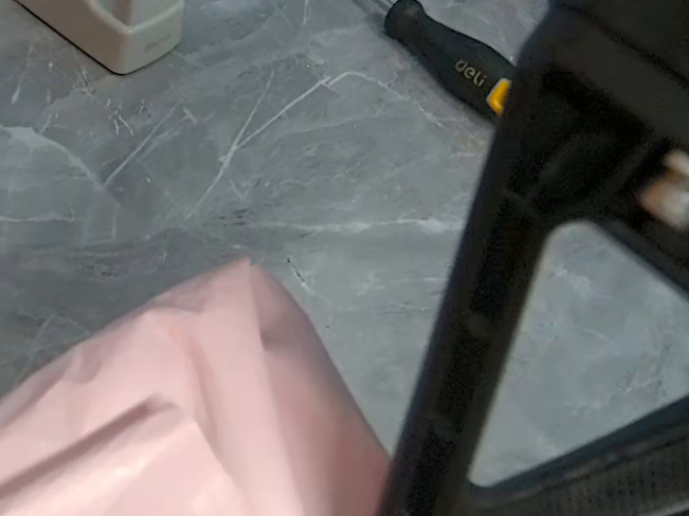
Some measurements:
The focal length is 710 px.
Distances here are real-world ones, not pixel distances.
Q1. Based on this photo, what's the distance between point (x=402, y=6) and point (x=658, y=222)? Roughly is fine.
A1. 38 cm

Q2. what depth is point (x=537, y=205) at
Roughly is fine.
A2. 9 cm

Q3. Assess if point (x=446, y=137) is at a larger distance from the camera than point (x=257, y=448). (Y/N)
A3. Y

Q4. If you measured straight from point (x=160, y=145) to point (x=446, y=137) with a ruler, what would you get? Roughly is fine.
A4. 16 cm

